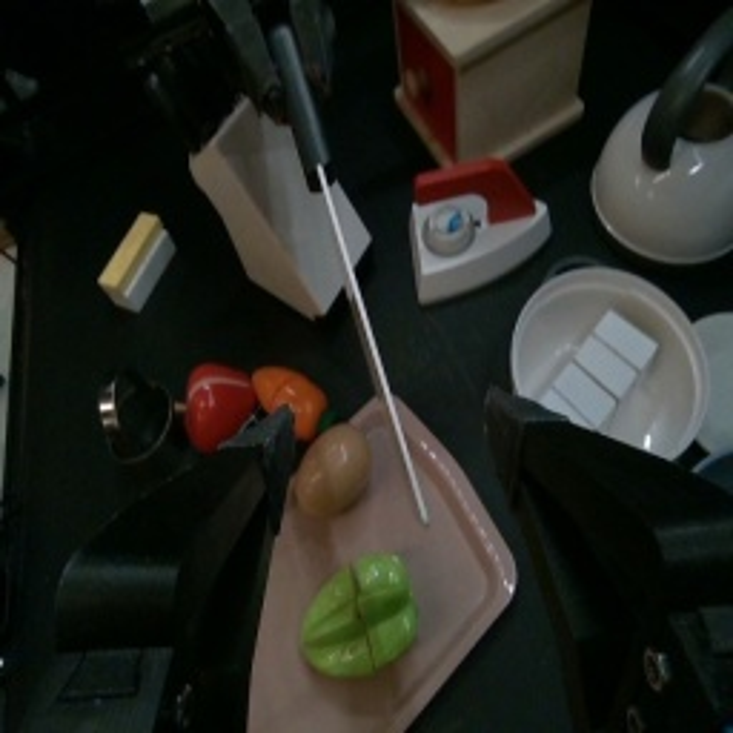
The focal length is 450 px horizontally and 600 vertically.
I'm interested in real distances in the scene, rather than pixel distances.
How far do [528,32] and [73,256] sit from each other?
508mm

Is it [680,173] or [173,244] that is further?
[173,244]

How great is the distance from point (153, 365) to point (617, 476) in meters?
0.411

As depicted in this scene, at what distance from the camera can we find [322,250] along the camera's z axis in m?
0.383

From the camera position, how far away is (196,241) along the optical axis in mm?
481

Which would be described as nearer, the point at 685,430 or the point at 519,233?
the point at 685,430

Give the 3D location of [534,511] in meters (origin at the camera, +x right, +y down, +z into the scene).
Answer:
(0.044, 0.029, 0.119)

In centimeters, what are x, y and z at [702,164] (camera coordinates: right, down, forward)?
(24.0, -10.7, 31.9)

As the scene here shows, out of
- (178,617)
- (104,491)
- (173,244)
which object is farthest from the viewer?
(173,244)

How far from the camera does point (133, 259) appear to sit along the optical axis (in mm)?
451

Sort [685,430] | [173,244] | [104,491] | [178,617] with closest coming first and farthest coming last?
[178,617]
[685,430]
[104,491]
[173,244]

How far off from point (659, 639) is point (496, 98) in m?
0.397

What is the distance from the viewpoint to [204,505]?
8.7cm

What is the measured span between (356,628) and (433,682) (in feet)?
0.170

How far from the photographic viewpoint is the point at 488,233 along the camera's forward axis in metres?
0.374

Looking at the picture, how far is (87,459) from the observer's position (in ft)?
1.247

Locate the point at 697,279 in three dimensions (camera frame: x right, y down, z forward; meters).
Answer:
(0.256, -0.050, 0.346)

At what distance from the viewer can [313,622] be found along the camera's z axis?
0.889 ft

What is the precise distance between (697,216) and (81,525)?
500 mm

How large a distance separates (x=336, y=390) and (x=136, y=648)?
295 mm

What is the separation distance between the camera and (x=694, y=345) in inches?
11.37

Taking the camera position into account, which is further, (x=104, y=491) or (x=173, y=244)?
(x=173, y=244)

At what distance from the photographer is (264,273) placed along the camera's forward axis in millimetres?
410
